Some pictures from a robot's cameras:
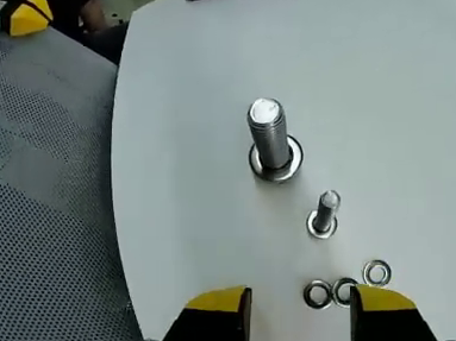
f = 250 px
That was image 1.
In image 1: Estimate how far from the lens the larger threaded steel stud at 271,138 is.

Around 5.2 in

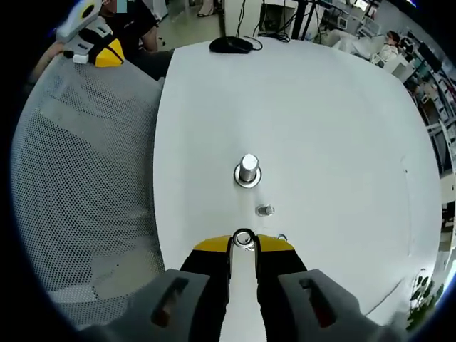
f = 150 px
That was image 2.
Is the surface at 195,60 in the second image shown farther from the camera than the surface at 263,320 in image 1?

Yes

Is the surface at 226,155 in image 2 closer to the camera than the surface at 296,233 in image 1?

No

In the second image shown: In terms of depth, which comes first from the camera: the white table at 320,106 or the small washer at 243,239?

The small washer

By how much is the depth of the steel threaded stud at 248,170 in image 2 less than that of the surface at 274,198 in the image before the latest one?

0.9 in

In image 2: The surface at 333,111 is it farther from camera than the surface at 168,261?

Yes

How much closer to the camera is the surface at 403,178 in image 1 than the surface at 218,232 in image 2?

1.8 in

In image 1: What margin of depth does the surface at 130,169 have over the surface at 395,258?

Around 3.6 in

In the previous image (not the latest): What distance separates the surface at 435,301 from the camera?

Around 4.3 in

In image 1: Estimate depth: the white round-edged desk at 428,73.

Around 7.1 in

